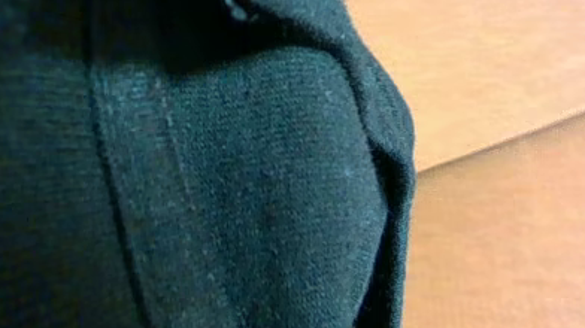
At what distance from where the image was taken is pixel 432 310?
0.401 m

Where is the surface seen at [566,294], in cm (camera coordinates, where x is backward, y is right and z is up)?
(-33.7, 18.9, -9.0)

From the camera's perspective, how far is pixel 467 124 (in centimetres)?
36.1

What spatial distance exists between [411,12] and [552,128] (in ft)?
0.571

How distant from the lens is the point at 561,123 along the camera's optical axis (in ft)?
1.184

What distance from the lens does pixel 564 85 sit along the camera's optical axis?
320mm

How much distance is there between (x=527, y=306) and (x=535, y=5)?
213mm

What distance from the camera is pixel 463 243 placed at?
39.5 centimetres

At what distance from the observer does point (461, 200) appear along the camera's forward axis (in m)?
0.403

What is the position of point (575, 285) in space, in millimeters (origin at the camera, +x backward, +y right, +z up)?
(-336, 193, -84)

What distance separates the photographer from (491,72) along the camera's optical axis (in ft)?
1.005

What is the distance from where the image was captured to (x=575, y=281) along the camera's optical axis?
1.103ft

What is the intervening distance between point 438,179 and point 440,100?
10.6cm

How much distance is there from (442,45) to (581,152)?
0.483 ft

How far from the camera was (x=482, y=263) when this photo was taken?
0.381 meters

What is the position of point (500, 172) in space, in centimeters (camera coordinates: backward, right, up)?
(-38.6, 16.2, -0.7)
